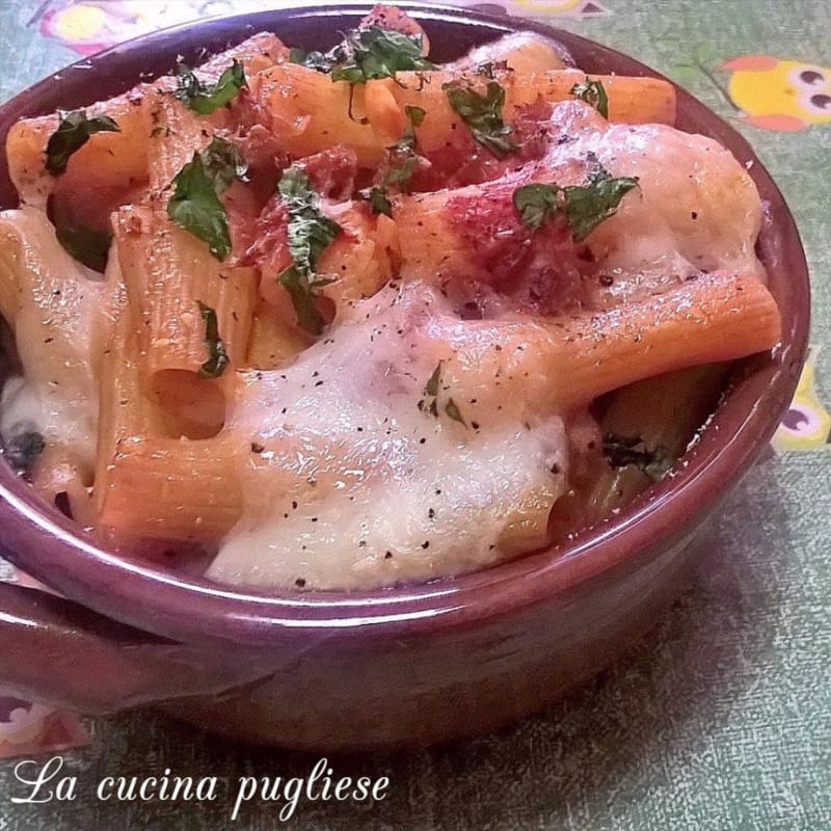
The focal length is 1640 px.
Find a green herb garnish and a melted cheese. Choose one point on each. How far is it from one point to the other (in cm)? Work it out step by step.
Green herb garnish: pixel (304, 246), depth ≈ 28.1 cm
Melted cheese: pixel (383, 463), depth ≈ 26.4 cm
Offset across the image ≈ 3.9 cm
Depth offset = 28.1 - 26.4 = 1.7 cm
Total distance = √(offset across the image² + depth offset²) = √(3.9² + 1.7²) = 4.3 cm
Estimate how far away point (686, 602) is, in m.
0.32
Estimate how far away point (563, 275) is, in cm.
27.9
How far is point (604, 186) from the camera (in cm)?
28.2
